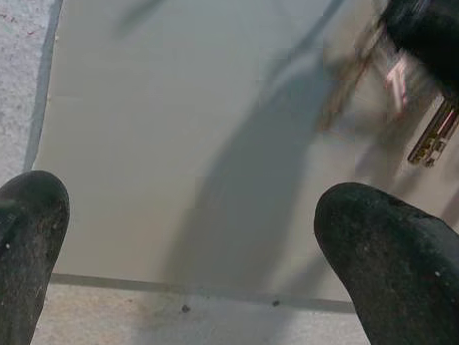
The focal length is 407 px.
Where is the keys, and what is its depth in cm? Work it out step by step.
Pixel: (433, 135)
Endpoints: (425, 129), (446, 141)
Size in the image = √((446 - 425)² + (141 - 129)²) = 24 px
True size ≈ 1.1 cm
Depth = focal length · true size / size in the image = 407 · 1.1 / 24 = 18.7 cm
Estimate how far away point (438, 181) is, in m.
0.210
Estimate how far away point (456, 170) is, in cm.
20.9
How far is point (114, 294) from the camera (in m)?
0.201
